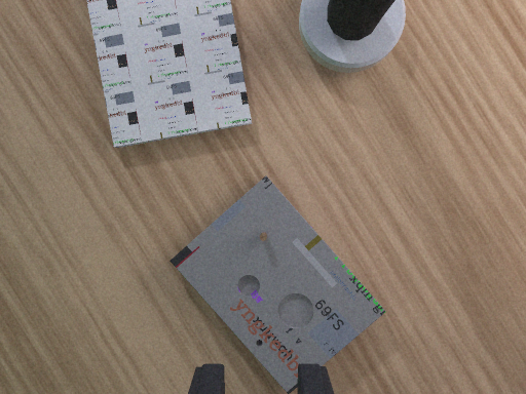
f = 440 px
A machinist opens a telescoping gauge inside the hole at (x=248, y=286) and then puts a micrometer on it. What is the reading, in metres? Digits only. 0.020
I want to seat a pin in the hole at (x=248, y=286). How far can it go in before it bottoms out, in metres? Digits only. 0.004
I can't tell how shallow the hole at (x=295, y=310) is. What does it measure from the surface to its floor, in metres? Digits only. 0.003
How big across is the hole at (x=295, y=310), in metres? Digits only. 0.031
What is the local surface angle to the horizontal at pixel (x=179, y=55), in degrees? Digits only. 0
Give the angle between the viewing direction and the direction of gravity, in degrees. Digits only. 3
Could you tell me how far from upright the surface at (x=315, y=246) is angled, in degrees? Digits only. 90
